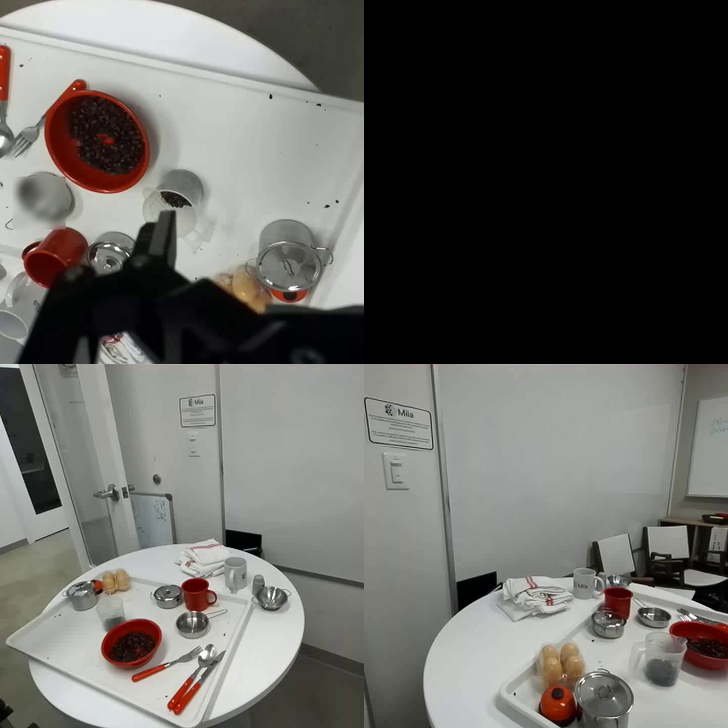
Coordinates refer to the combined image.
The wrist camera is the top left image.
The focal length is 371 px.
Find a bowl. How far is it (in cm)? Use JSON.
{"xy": [85, 176], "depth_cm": 60.4}
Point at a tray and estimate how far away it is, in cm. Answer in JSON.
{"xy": [225, 126], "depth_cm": 56.0}
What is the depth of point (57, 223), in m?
0.685
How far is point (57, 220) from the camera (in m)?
0.675
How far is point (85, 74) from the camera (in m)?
0.560
